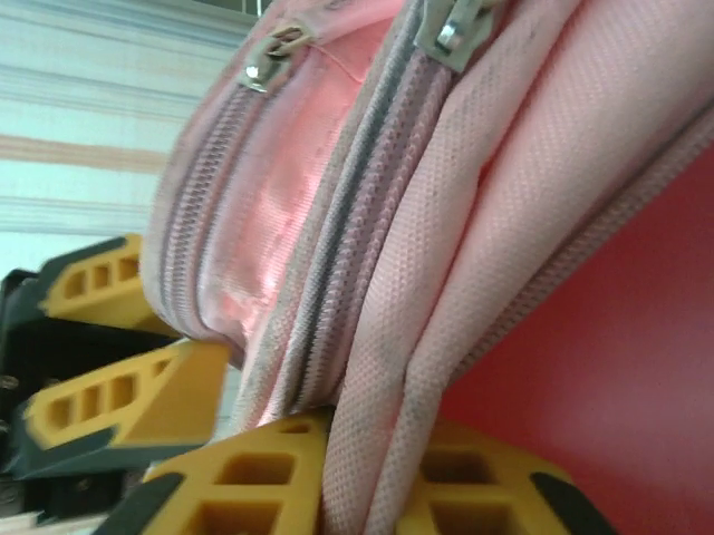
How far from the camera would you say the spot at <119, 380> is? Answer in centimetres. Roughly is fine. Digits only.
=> 13
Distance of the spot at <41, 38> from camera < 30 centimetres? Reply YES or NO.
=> NO.
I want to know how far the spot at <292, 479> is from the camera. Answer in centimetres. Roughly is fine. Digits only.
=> 6
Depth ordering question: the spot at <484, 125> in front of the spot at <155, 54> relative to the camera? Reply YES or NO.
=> YES.
